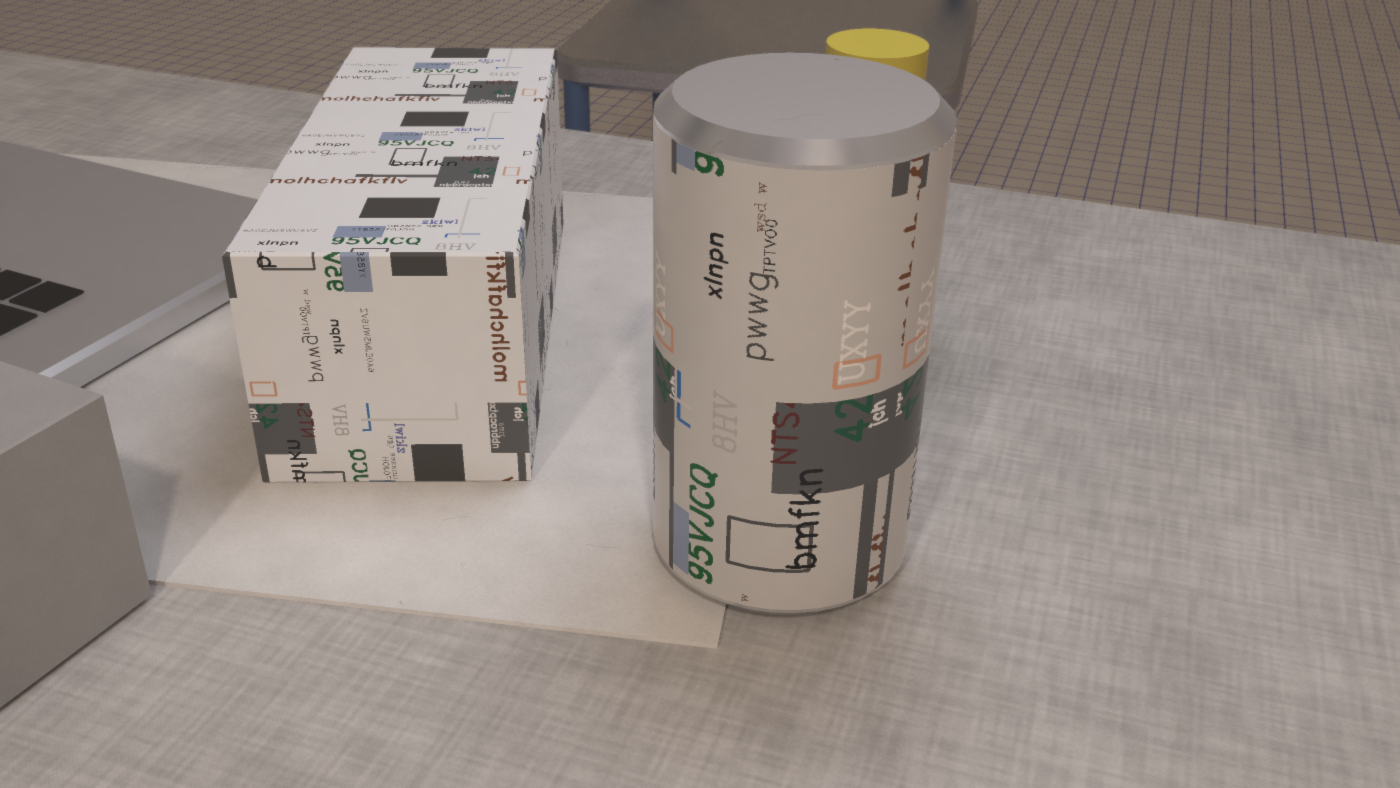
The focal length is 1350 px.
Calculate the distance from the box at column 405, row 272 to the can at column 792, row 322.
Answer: 0.112 m
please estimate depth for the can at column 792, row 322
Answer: 0.285 m
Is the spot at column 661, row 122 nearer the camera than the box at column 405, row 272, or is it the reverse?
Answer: the spot at column 661, row 122
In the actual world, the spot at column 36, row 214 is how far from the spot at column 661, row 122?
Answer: 0.320 m
